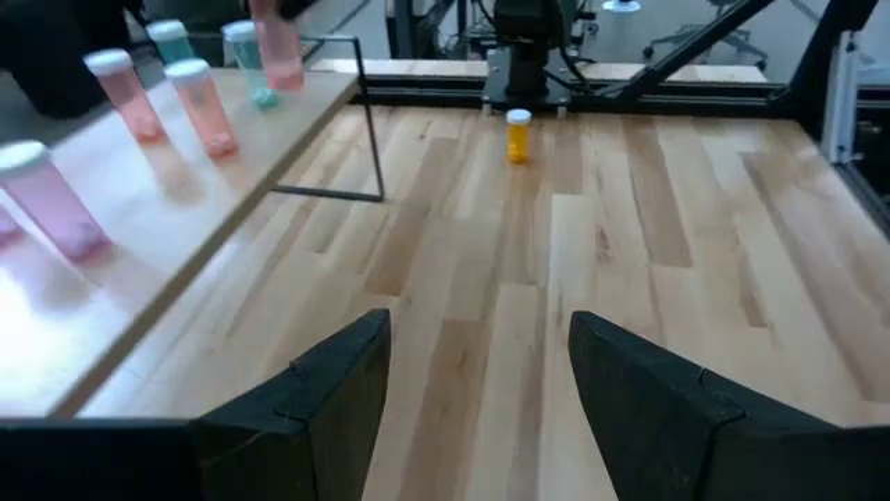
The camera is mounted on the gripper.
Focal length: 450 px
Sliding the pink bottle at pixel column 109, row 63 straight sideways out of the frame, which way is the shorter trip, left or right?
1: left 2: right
1

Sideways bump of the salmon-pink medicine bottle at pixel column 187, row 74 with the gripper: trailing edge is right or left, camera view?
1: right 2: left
1

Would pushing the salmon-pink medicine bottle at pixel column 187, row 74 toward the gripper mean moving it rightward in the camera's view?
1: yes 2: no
1

